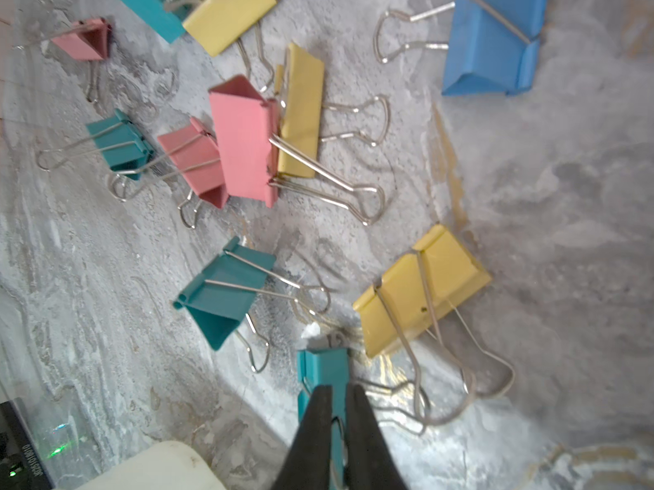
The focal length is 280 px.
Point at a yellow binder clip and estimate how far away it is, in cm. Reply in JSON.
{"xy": [300, 75], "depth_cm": 12.3}
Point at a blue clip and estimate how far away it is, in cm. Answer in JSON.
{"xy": [121, 144], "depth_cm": 19.4}
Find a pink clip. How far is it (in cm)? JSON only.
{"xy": [86, 41], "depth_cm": 21.4}
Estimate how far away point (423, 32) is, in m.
0.110
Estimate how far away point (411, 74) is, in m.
0.113
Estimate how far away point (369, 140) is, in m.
0.123
